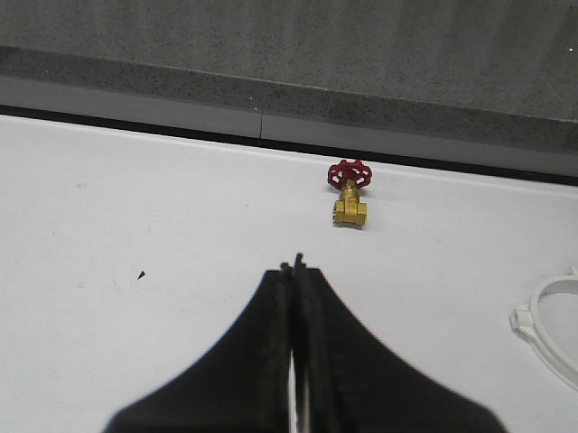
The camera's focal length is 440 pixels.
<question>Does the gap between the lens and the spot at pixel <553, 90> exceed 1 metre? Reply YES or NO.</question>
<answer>NO.</answer>
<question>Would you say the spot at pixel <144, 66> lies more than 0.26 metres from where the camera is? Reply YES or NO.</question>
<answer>YES.</answer>
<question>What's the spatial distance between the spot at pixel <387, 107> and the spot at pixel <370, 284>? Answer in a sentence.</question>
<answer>Between the spot at pixel <387, 107> and the spot at pixel <370, 284>, the distance is 0.224 metres.</answer>
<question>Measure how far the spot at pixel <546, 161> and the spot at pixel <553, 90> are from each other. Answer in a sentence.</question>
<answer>Going straight from the spot at pixel <546, 161> to the spot at pixel <553, 90> covers 0.098 metres.</answer>
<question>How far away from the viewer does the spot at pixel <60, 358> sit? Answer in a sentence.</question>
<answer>The spot at pixel <60, 358> sits 0.343 metres from the camera.</answer>
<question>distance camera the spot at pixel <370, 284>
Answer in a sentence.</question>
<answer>The depth of the spot at pixel <370, 284> is 0.431 metres.</answer>
